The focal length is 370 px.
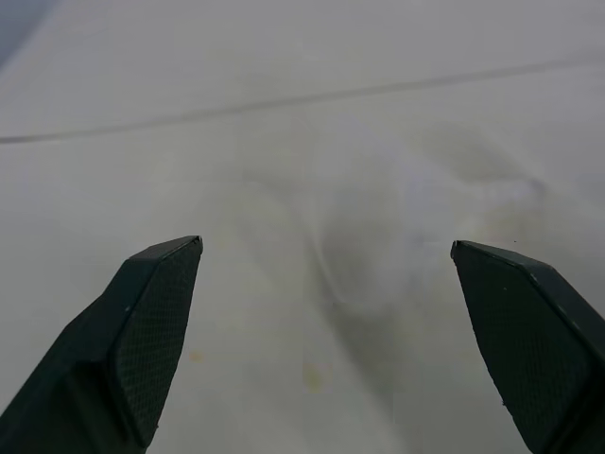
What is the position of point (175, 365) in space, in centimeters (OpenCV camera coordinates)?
(-2.9, 3.1, 8.4)

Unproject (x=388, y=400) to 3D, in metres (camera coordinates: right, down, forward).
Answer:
(0.025, 0.051, 0.109)

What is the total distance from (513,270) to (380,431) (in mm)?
61

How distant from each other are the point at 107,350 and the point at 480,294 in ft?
0.26

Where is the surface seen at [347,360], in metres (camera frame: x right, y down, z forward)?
(0.015, 0.043, 0.120)

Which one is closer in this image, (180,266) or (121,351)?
(121,351)

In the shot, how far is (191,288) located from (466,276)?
2.84 inches

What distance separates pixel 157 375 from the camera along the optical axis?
0.234 feet

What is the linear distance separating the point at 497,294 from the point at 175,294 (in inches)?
2.77

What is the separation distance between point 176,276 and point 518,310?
71 mm

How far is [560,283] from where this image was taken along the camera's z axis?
68mm

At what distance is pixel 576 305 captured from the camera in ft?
0.21

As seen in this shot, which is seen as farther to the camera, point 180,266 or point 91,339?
point 180,266

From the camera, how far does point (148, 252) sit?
84mm

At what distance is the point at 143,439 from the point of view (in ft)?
0.22

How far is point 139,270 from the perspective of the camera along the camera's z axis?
2.78 inches

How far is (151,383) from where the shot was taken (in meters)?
0.07

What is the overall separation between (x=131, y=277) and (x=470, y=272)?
7.9 cm

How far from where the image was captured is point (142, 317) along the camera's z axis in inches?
2.53

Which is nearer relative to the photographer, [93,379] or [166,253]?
[93,379]

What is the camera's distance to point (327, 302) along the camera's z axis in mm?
133
